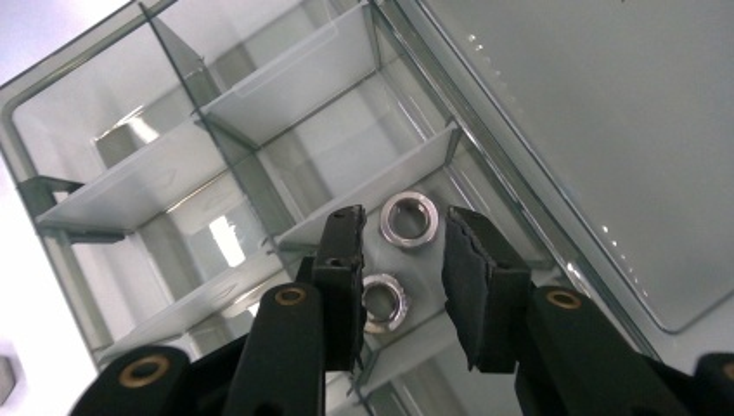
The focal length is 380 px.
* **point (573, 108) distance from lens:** 140 mm.
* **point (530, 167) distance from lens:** 139 mm.
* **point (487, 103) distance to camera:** 144 mm.
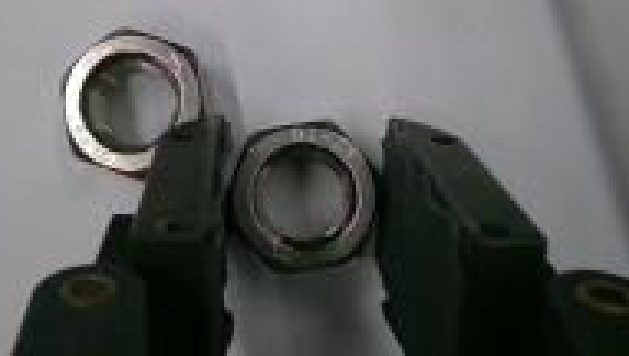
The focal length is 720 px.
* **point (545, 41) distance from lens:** 118 mm.
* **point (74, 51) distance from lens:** 114 mm.
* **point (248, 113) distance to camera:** 115 mm.
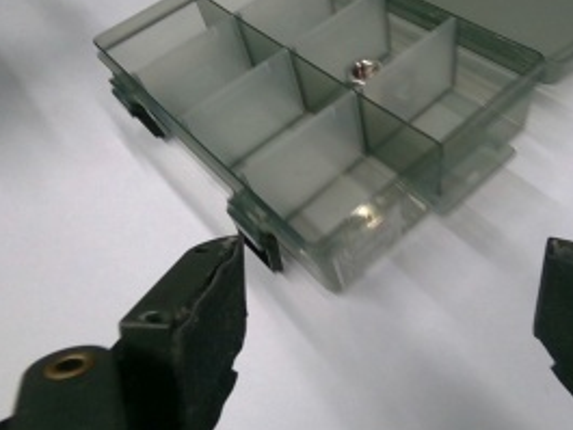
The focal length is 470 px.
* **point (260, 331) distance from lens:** 193 mm.
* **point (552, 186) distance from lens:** 190 mm.
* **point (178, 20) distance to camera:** 291 mm.
